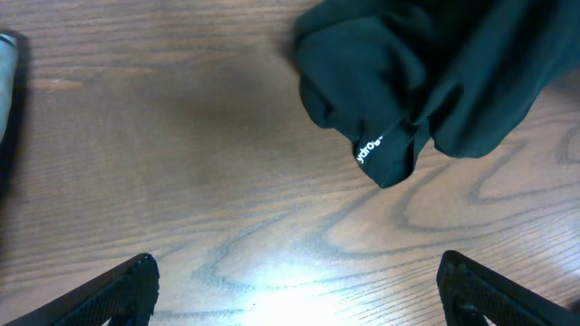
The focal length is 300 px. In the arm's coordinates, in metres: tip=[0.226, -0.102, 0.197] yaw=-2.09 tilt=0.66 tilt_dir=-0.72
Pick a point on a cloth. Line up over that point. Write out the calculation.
Cloth: at (9, 52)
Spot straight below the gripper: (258, 234)
Gap right in the picture: about -0.230 m
Gap up in the picture: about 0.159 m
Picture right, in the arm's axes = (cos(yaw), sin(yaw)) = (cos(-2.09), sin(-2.09)) = (-0.496, -0.868)
Picture up, in the arm's axes = (-sin(yaw), cos(yaw)) = (0.868, -0.496)
Move = gap right * picture right + gap up * picture up = -0.230 * (-0.496, -0.868) + 0.159 * (0.868, -0.496) = (0.252, 0.121) m
New position = tip + move = (0.226, -0.102) + (0.252, 0.121) = (0.478, 0.019) m
Length of the move = sqrt(0.252^2 + 0.121^2) = 0.280 m
Lined up before moving (within 0.02 m)? 0.280 >= 0.02, so no
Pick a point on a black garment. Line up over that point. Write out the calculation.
Black garment: at (423, 69)
Spot straight below the gripper: (258, 234)
Gap right in the picture: about 0.175 m
Gap up in the picture: about 0.182 m
Picture right, in the arm's axes = (cos(yaw), sin(yaw)) = (cos(-2.09), sin(-2.09)) = (-0.496, -0.868)
Picture up, in the arm's axes = (-sin(yaw), cos(yaw)) = (0.868, -0.496)
Move = gap right * picture right + gap up * picture up = 0.175 * (-0.496, -0.868) + 0.182 * (0.868, -0.496) = (0.071, -0.242) m
New position = tip + move = (0.226, -0.102) + (0.071, -0.242) = (0.297, -0.344) m
Length of the move = sqrt(0.071^2 + (-0.242)^2) = 0.252 m
Lined up before moving (within 0.02 m)? 0.252 >= 0.02, so no
